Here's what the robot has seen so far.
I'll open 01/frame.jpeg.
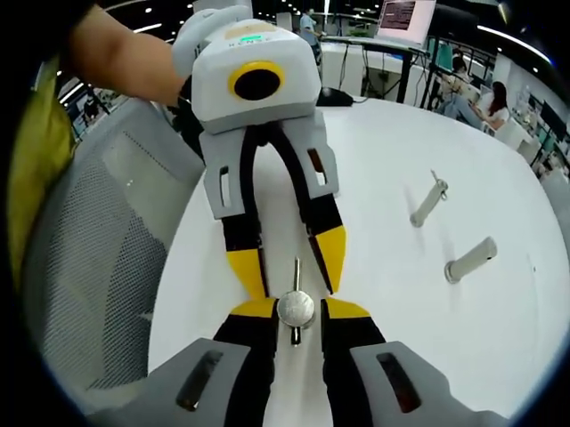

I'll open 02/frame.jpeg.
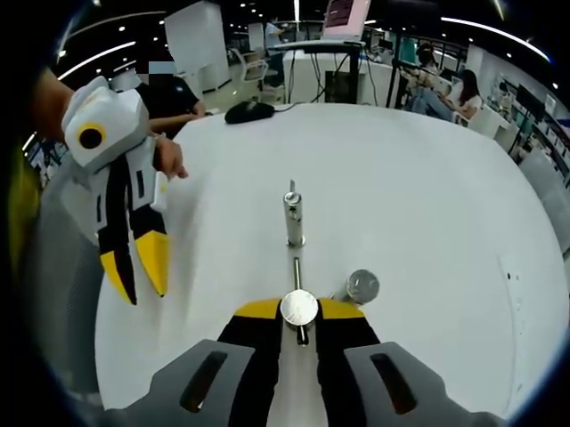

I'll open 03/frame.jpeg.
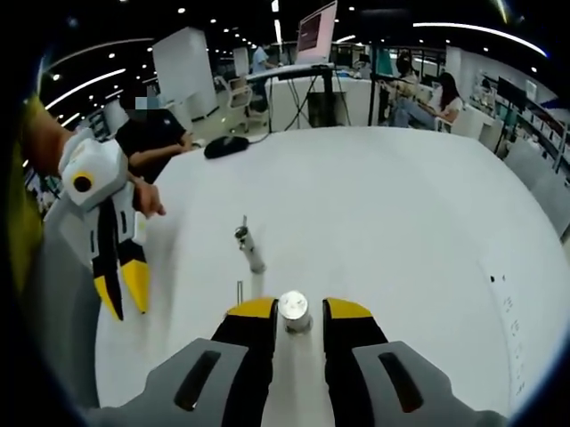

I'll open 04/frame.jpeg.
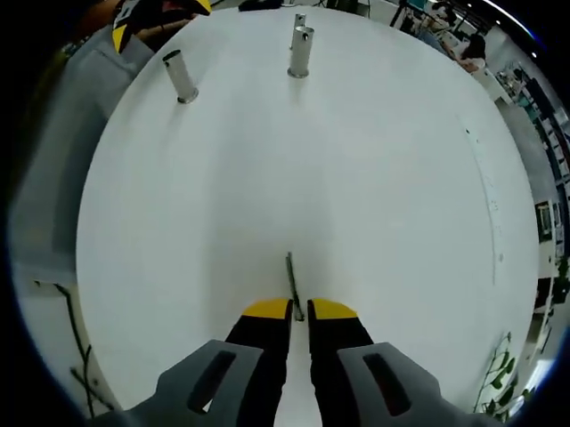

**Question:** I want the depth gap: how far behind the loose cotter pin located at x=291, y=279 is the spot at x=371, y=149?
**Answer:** Approx. 1.2 inches

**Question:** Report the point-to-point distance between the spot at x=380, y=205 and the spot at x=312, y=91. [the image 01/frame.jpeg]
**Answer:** Approx. 6.0 inches

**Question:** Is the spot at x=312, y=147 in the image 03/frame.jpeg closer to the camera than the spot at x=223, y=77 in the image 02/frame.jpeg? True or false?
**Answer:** True

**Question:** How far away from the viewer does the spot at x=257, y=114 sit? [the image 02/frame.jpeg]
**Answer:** Approx. 13.8 inches

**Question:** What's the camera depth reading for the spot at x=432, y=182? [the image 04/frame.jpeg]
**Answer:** Approx. 6.3 inches

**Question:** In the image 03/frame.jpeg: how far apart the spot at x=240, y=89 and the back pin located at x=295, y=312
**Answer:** Approx. 115.8 inches

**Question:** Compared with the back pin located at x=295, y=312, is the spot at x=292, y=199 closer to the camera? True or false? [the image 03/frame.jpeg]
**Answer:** False

